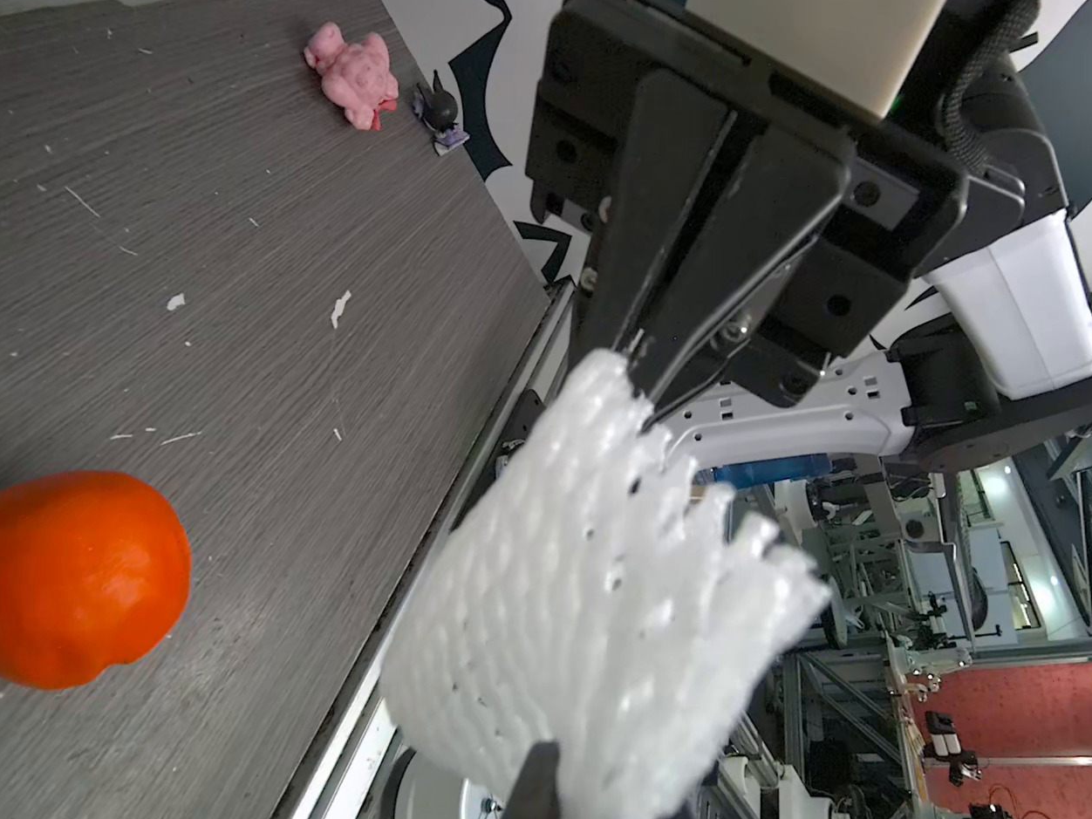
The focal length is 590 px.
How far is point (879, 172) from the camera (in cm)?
13.4
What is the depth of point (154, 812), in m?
0.264
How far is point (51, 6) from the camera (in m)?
0.300
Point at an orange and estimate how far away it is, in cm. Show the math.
Pixel: (61, 565)
Edge pixels: (23, 483), (106, 666)
Span in the image = √((106 - 23)² + (666 - 483)²) = 201 px
Actual span ≈ 6.8 cm
Distance = focal length · actual span / span in the image = 590 · 6.8 / 201 = 20.0 cm
